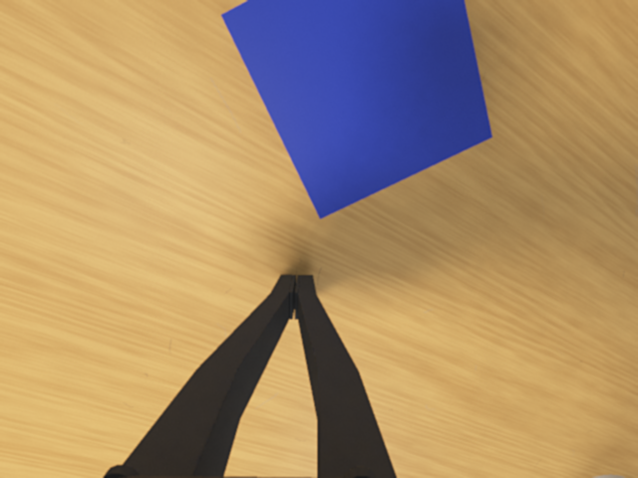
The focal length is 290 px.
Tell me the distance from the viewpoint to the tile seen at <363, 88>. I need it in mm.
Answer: approx. 128 mm
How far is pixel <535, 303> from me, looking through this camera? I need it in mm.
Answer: approx. 185 mm
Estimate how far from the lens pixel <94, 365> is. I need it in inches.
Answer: approx. 6.6 in
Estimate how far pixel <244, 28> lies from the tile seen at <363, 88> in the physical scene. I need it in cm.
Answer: approx. 5.4 cm
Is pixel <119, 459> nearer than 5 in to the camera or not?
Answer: no
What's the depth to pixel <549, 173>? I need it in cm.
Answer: approx. 15.4 cm
